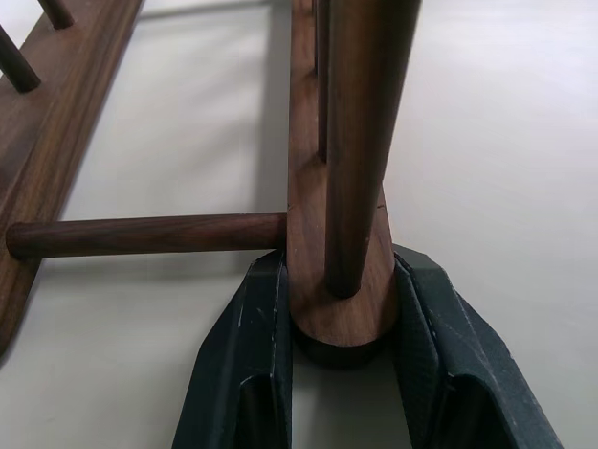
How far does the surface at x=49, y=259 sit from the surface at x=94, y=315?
around 2.8cm

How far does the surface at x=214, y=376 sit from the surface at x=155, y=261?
around 5.7cm

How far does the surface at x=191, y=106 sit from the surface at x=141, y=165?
around 3.3cm

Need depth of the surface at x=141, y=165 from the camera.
around 13.4cm

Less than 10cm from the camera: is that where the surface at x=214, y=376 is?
yes

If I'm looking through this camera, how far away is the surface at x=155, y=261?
around 10.8cm

